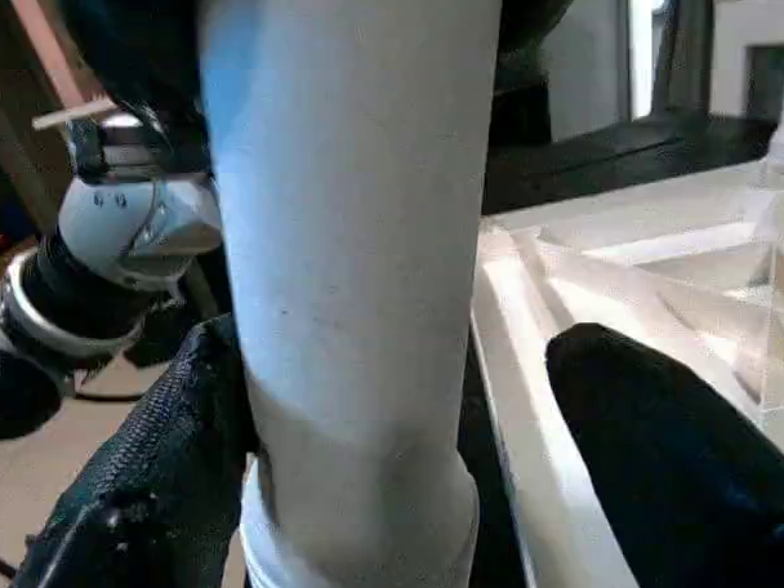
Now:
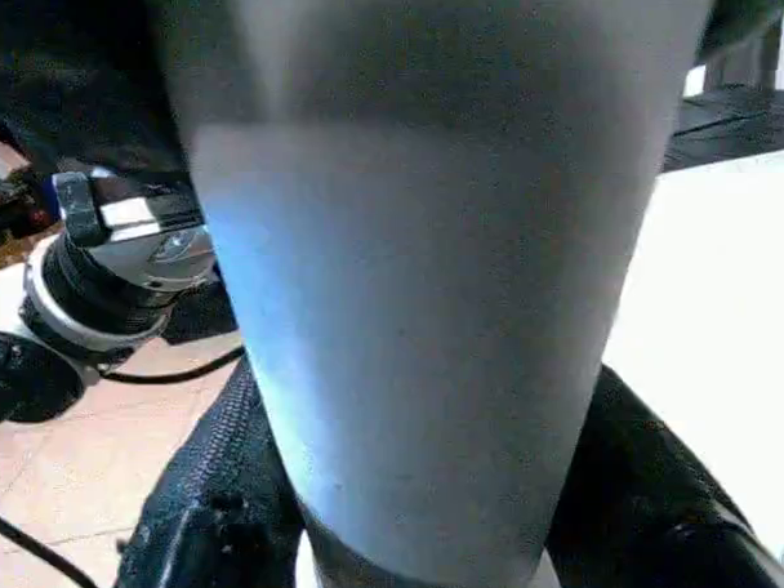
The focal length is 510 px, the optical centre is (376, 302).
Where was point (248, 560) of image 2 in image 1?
on the gripper
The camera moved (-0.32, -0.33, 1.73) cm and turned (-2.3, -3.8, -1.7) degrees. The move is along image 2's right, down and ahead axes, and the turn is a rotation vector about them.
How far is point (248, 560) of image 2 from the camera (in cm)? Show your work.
Match in image 1: it moves with the camera, so can't triangulate
Estimated depth ≈ 6.6 cm
